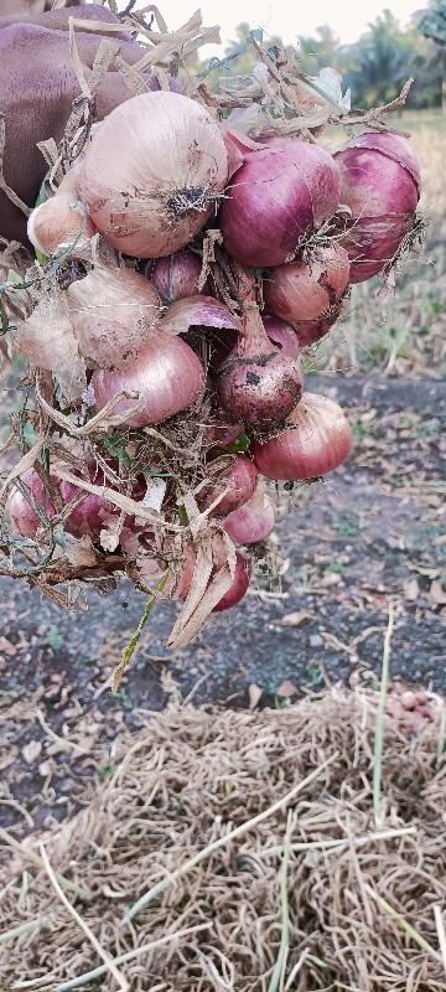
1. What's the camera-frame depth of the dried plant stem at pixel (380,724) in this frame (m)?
approx. 0.997 m
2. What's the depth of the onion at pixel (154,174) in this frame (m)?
approx. 0.542 m
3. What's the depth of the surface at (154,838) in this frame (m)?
approx. 1.113 m
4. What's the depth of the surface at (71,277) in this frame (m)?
approx. 0.558 m
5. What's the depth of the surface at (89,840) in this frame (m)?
approx. 1.103 m
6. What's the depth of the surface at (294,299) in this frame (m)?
approx. 0.586 m
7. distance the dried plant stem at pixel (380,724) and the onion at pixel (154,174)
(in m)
approx. 0.575 m
